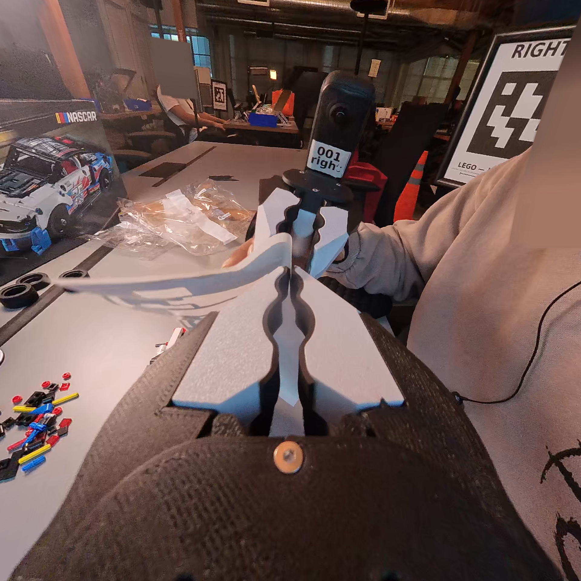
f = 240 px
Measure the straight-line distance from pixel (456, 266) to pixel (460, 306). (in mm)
53 millimetres
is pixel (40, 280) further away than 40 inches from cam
no
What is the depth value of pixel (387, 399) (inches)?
2.6 inches, roughly.
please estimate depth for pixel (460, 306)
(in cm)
Somewhere near 29.8 centimetres.
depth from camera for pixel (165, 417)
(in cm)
It's roughly 6.1 centimetres from the lens.
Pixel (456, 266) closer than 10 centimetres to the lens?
no
